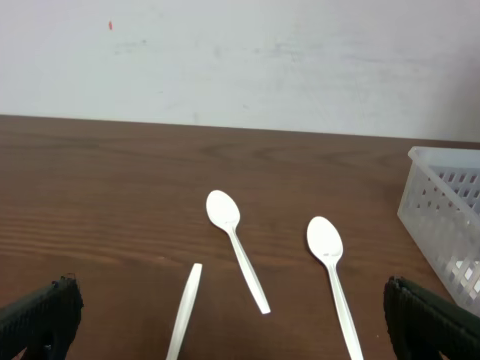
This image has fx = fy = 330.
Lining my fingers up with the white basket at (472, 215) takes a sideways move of 0.205 metres to the right.
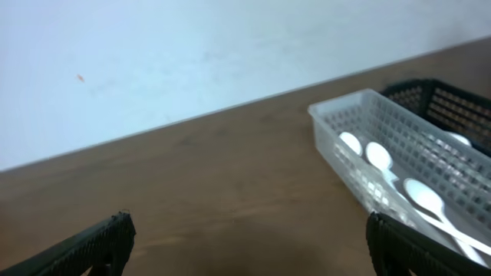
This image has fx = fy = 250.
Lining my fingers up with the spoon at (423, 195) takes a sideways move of 0.252 metres to the right.
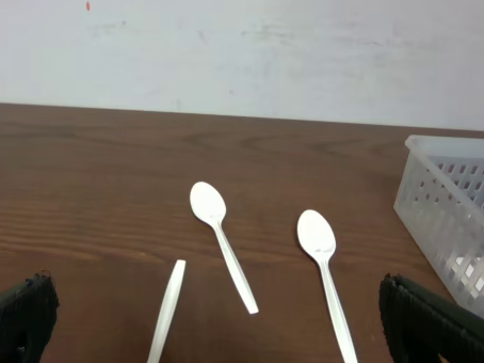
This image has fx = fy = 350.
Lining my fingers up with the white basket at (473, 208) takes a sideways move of 0.205 metres to the right.
